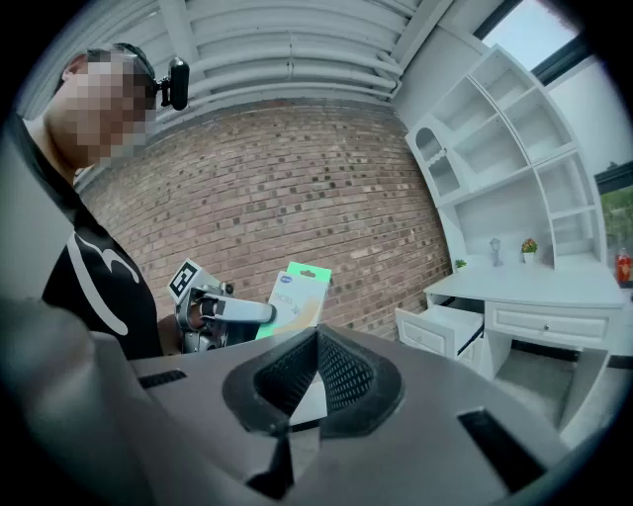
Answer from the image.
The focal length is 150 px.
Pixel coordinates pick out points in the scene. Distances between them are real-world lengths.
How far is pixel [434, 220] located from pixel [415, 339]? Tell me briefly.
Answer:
About 967 mm apart.
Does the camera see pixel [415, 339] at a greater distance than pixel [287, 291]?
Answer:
Yes
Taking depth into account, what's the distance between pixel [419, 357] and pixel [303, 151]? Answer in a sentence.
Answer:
It comes to 1140 mm.
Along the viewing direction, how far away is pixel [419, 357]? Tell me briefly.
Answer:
53 mm from the camera.
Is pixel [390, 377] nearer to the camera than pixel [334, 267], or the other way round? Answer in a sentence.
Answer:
It looks like pixel [390, 377] is nearer.
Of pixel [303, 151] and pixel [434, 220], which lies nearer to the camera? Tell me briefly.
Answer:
Closer: pixel [303, 151]
